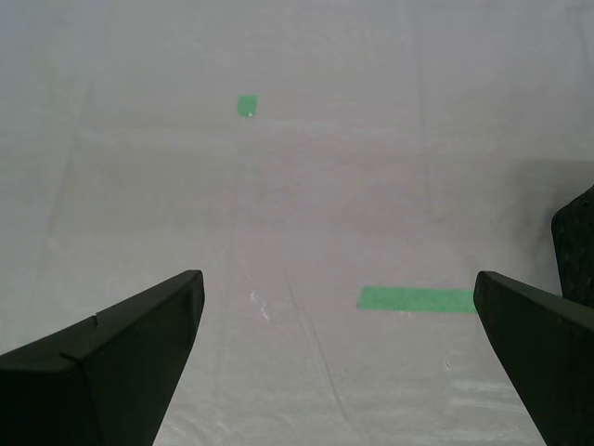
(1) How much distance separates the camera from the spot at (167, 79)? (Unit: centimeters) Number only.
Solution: 37.9
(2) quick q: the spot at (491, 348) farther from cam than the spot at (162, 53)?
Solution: No.
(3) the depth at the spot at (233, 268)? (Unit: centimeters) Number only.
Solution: 31.2
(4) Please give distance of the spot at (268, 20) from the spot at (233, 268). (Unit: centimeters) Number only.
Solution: 27.9
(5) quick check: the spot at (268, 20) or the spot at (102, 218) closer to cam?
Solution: spot at (102, 218)
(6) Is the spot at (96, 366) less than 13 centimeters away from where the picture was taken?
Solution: Yes.
